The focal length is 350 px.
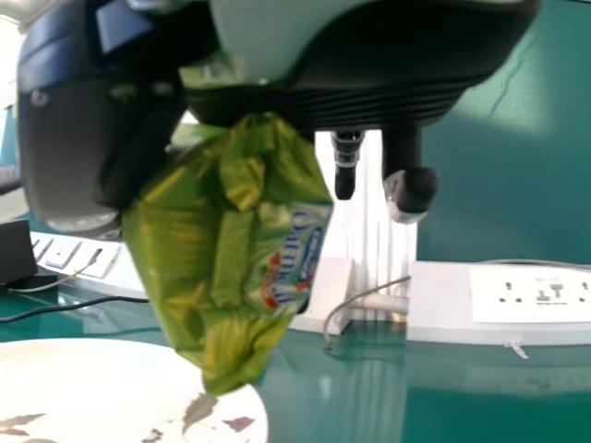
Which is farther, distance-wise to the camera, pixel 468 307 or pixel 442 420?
pixel 468 307

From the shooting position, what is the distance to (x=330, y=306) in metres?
0.510

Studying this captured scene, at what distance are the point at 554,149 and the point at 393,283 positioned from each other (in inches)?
13.70

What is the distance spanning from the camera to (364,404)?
0.290m

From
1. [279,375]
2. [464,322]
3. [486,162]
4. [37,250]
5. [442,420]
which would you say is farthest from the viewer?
[37,250]

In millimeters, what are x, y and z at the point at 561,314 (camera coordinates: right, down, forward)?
(335, 125, 394)

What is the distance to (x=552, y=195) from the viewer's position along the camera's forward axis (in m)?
0.481

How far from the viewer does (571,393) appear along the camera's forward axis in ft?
0.884

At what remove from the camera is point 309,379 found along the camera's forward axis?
337 millimetres

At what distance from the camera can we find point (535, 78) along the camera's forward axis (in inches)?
19.65

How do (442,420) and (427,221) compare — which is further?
(427,221)

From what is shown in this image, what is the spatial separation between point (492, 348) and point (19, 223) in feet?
2.787

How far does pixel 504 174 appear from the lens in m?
0.516

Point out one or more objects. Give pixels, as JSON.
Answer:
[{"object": "biscuit packet", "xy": [241, 249]}]

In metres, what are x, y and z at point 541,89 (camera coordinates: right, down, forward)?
(0.385, -0.225, 0.494)

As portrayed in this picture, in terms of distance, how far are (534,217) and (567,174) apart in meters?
0.091

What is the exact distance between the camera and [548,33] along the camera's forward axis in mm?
486

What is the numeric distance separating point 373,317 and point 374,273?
0.077 meters
